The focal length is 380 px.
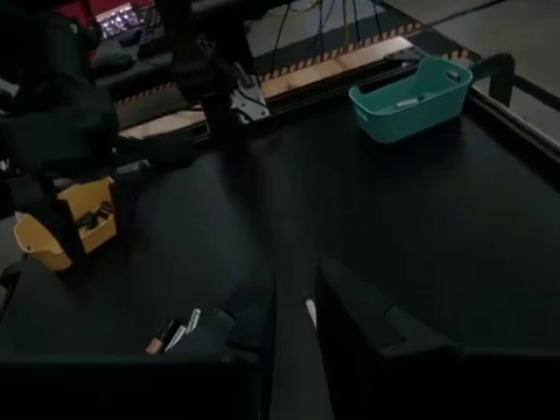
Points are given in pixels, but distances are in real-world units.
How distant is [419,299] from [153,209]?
40.6cm

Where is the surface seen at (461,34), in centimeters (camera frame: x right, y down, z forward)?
(115.5, -112.5, 251.9)

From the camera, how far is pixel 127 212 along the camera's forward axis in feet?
0.992

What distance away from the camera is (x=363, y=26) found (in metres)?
2.972

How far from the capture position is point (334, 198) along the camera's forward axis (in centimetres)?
51.4

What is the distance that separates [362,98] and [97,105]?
44.0 centimetres

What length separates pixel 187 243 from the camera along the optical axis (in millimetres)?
518

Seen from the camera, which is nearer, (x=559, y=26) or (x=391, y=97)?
(x=391, y=97)

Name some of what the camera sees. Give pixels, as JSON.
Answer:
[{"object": "pale battery", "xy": [310, 309]}]

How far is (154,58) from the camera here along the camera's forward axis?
91.7cm

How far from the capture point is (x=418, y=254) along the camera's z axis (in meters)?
0.423

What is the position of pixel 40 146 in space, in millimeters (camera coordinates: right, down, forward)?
(-151, -40, 227)

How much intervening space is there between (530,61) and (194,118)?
83.49 inches

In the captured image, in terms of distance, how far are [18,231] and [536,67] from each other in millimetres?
2440

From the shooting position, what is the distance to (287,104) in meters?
0.706

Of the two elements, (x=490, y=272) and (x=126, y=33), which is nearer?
(x=490, y=272)

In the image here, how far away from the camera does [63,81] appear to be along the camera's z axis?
27.5 cm

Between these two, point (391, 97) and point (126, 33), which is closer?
point (391, 97)
